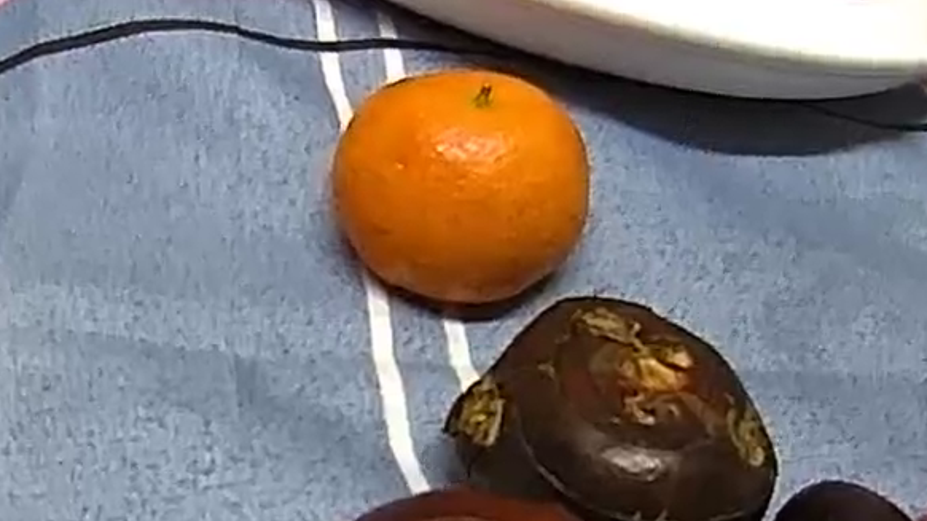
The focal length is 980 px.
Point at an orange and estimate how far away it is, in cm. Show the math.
Position in the image: (457, 177)
Edges: (332, 186), (588, 186)
Size in pixels = 588 - 332 = 256 px
Real size ≈ 4.3 cm
Distance from the camera = focal length * real size / size in pixels = 980 * 4.3 / 256 = 16.5 cm
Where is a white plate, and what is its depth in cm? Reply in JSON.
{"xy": [704, 34], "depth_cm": 17.8}
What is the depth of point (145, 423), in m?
0.144
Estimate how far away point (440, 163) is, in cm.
15.2
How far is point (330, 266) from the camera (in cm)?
17.1
